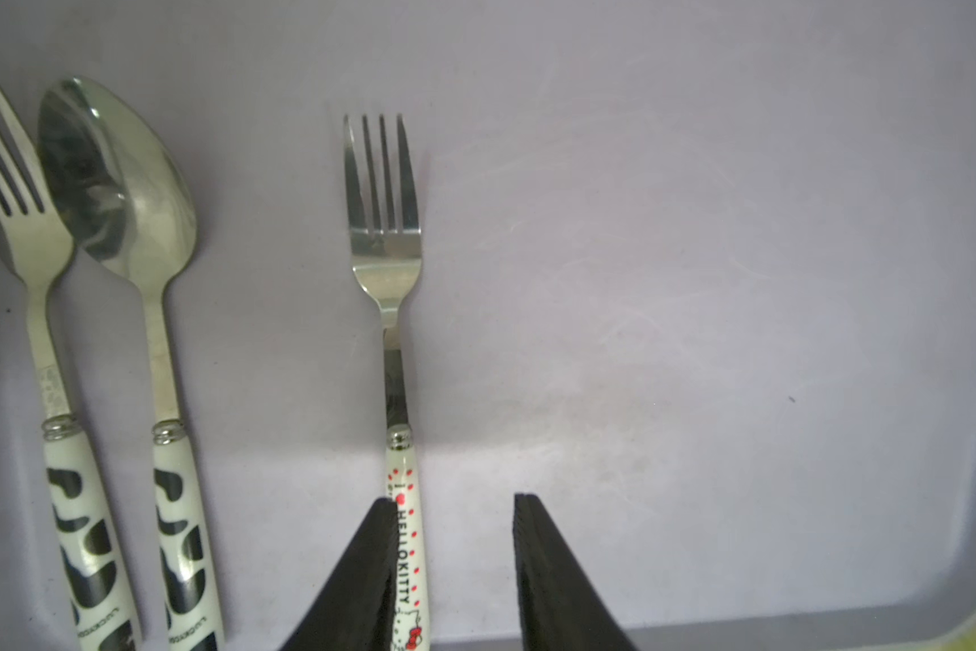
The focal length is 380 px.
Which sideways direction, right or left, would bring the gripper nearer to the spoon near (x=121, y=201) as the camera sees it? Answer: left
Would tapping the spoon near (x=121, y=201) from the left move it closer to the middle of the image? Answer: yes
